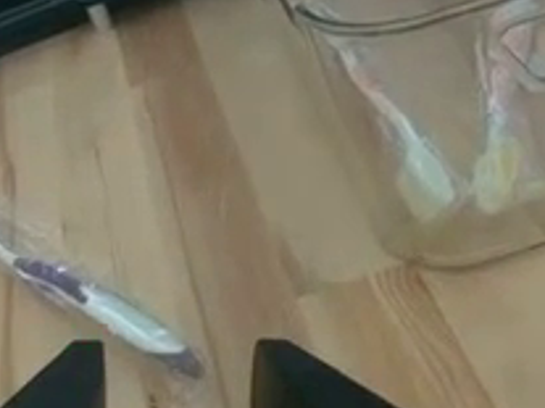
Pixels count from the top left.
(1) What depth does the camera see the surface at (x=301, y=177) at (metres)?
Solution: 0.371 m
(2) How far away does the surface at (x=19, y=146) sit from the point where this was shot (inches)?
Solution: 17.6 in
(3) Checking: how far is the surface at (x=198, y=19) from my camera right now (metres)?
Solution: 0.508 m
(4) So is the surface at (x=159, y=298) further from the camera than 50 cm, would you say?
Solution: no
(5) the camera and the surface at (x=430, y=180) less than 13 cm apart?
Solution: no
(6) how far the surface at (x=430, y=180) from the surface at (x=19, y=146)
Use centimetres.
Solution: 25.0 cm
